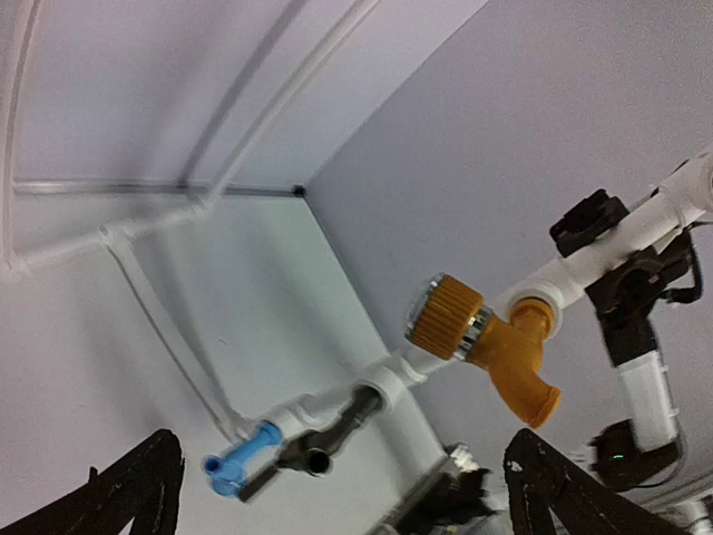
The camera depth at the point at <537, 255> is 64.7 centimeters.
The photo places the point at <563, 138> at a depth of 59.0 centimeters.
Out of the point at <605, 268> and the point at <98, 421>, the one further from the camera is the point at <98, 421>.
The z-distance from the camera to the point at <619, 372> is 34.9 centimeters.
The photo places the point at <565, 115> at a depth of 58.0 centimeters.
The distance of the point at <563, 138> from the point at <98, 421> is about 85.2 centimeters.
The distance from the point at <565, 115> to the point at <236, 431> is 76.5 centimeters.
